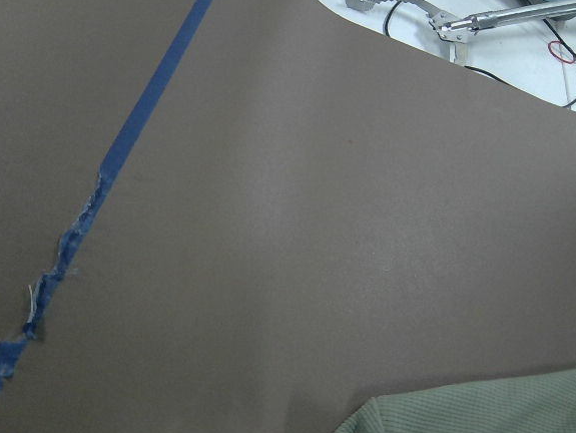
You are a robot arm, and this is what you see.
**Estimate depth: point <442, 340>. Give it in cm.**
24.1

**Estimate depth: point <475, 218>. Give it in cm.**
29.0

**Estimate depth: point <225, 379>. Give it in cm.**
20.1

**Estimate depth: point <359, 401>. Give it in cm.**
21.3

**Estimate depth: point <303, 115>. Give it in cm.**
29.2

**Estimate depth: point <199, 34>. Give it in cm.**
30.2

